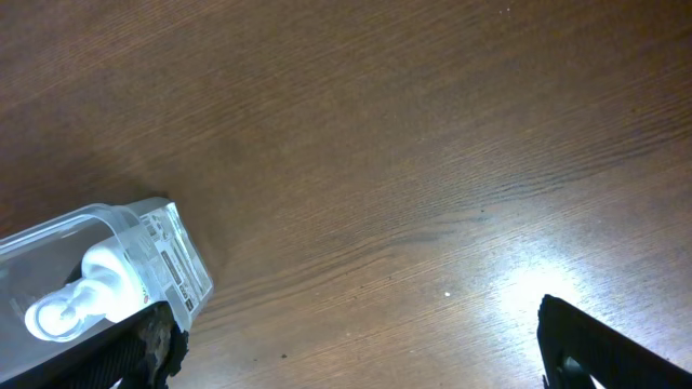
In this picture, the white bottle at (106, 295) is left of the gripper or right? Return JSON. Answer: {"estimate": "left"}
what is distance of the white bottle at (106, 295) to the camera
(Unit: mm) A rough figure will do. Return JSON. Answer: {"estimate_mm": 245}
